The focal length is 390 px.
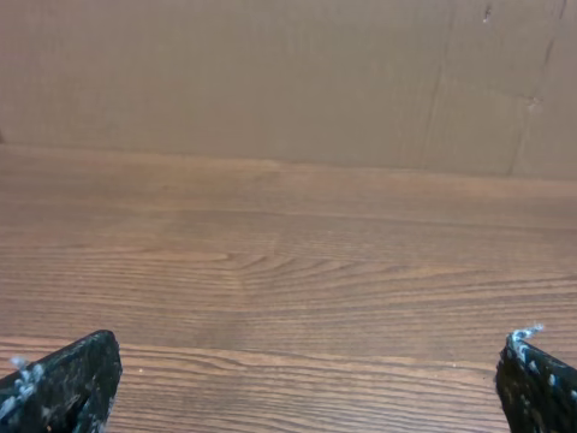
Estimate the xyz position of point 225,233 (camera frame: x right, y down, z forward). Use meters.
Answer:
(-0.069, 0.019, 0.440)

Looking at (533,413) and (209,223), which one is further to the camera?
(209,223)

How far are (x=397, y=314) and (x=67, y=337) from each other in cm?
26.7

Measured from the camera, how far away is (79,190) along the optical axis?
1.705 ft

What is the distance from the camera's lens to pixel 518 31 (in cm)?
50.3

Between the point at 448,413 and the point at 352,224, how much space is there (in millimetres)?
243

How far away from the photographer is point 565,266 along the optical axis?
15.61 inches

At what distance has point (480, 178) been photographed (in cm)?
58.0

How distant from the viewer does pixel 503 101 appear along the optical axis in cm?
54.8

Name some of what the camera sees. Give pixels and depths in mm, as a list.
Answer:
- brown cardboard wall (289,72): 557 mm

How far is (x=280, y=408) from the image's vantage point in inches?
10.26

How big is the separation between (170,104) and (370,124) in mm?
302

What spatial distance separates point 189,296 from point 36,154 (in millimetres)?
429

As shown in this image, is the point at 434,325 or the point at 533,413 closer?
the point at 533,413

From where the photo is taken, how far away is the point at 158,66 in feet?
1.874

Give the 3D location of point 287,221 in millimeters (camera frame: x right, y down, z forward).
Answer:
(0, 6, 462)

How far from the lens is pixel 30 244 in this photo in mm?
416

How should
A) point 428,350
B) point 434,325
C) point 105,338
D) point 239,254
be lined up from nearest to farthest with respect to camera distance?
point 105,338 → point 428,350 → point 434,325 → point 239,254
